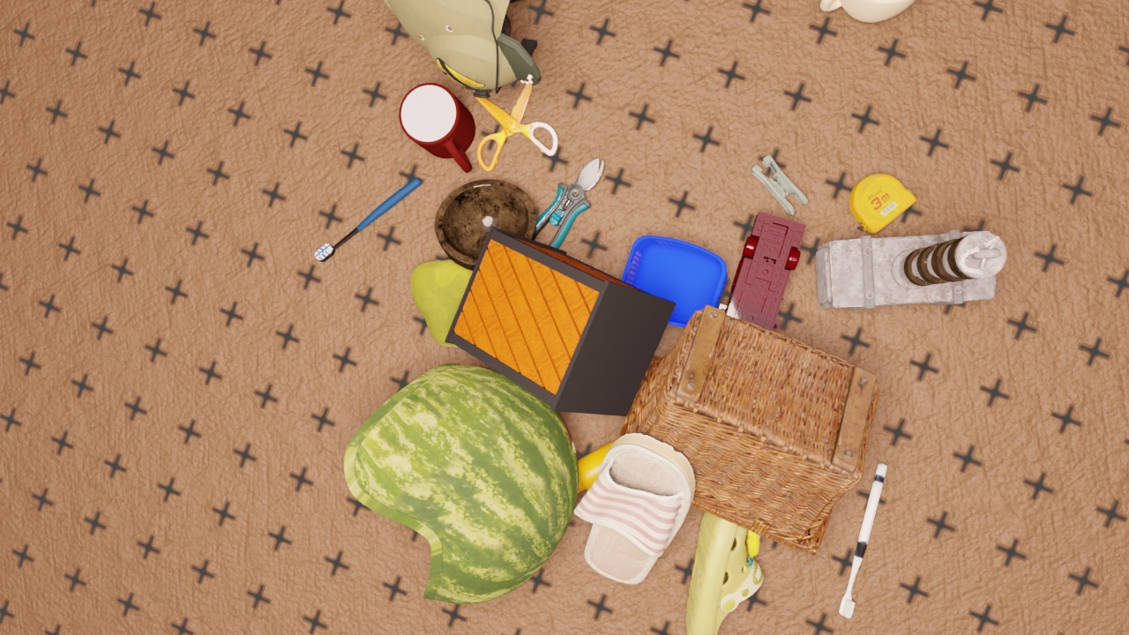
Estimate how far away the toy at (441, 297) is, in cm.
100.0
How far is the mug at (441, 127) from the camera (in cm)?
98.2
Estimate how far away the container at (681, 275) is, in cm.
95.1
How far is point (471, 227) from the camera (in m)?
0.955
